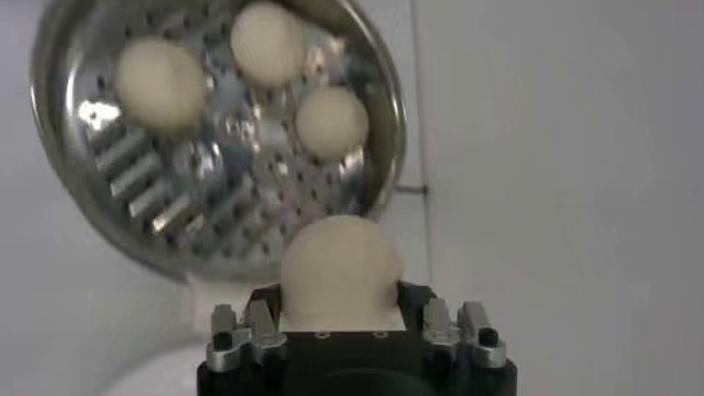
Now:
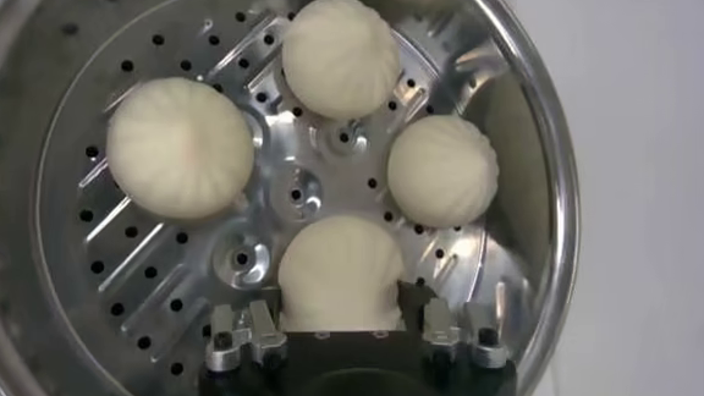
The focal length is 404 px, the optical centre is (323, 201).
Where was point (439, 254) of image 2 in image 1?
[329, 176]
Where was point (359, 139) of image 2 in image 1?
[281, 96]
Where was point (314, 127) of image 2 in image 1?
[249, 86]
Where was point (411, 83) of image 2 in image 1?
[317, 65]
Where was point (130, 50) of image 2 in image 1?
[130, 22]
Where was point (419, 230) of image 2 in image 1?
[317, 159]
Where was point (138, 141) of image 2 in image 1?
[136, 69]
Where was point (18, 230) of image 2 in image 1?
[57, 114]
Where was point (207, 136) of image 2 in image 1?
[179, 72]
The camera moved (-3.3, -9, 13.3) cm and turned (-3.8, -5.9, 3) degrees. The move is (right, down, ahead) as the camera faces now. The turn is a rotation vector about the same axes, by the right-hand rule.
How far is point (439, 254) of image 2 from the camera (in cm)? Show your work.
In image 1: (329, 176)
Lens distortion: small
With the camera's turn undone = (329, 176) rotated by (3.8, 5.9, -3) degrees = (369, 147)
Disparity in y = 147 − 254 = -107 px
Pixels from centre = 147 − 201 = -54 px
Depth = (focal length × move down − pixels from centre × move ahead) / disparity = (404 × (-9) − (-54) × 13.3) / (-107) = (-3636 − (-718.2)) / (-107) = -2917.8 / (-107) = 27.3 cm
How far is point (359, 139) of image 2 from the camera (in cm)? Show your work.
In image 1: (281, 96)
Lens distortion: small
With the camera's turn undone = (281, 96) rotated by (3.8, 5.9, -3) degrees = (316, 69)
Disparity in y = 69 − 139 = -70 px
Pixels from centre = 69 − 201 = -132 px
Depth = (focal length × move down − pixels from centre × move ahead) / disparity = (404 × (-9) − (-132) × 13.3) / (-70) = (-3636 − (-1755.6)) / (-70) = -1880.4 / (-70) = 26.9 cm
